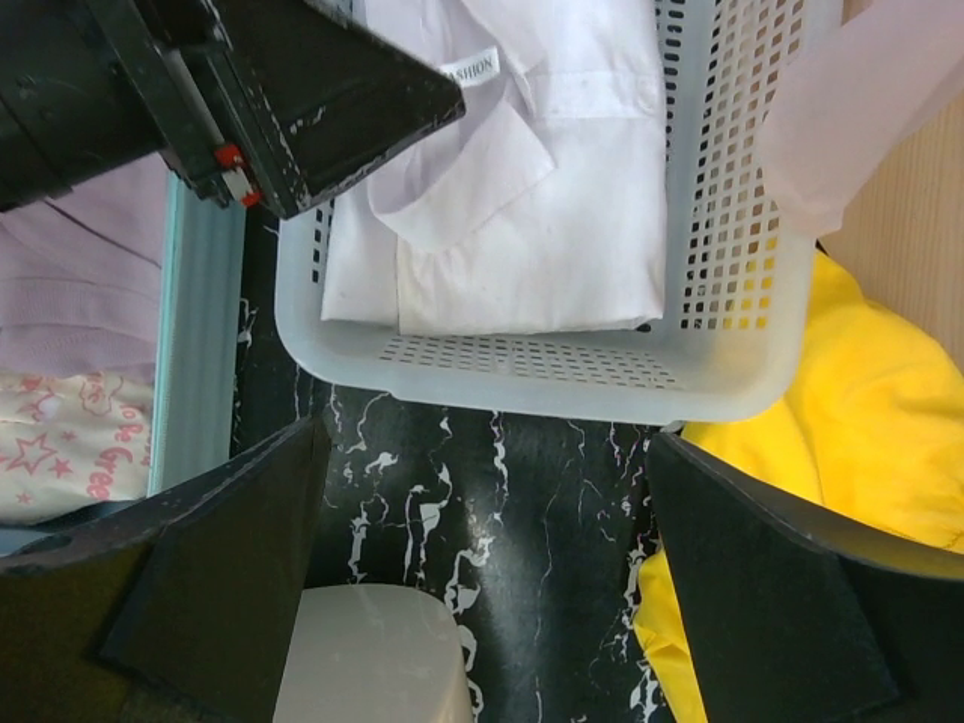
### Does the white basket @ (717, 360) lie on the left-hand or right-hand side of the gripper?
right

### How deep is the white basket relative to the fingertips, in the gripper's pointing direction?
0.139 meters

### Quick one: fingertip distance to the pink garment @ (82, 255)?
0.298 meters

